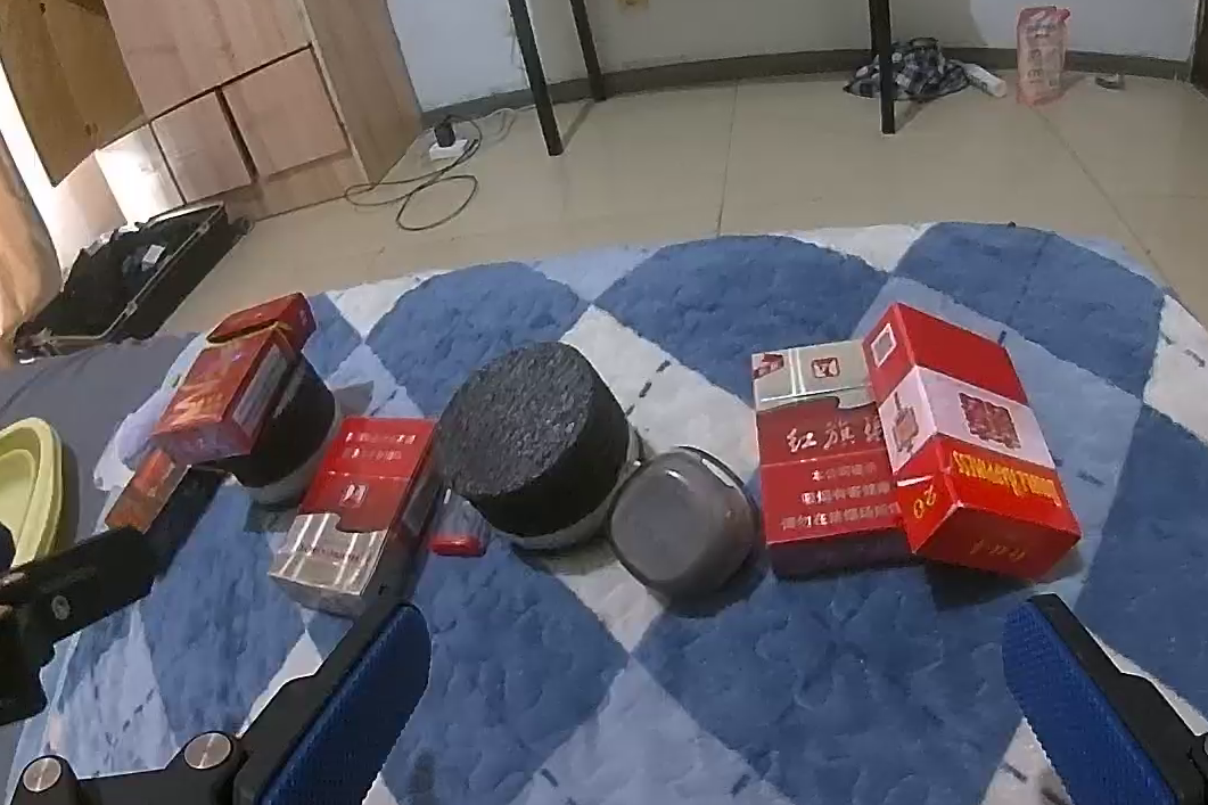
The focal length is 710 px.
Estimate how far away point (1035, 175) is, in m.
1.397
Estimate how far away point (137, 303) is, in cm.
138.8
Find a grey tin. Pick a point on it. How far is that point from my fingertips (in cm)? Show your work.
Where the fingertips would meet: pixel (710, 606), depth ≈ 12.9 cm
Grey tin: pixel (684, 519), depth ≈ 23.8 cm
Forward = object depth − fingertip depth = 23.8 − 12.9 = 10.9 cm
Right of the fingertips ≈ -0.8 cm
Down from the fingertips ≈ 0.0 cm
Total distance = √(forward² + right² + down²) = √(10.9² + (-0.8)² + 0.0²) = 10.9 cm
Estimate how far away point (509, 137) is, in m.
1.844
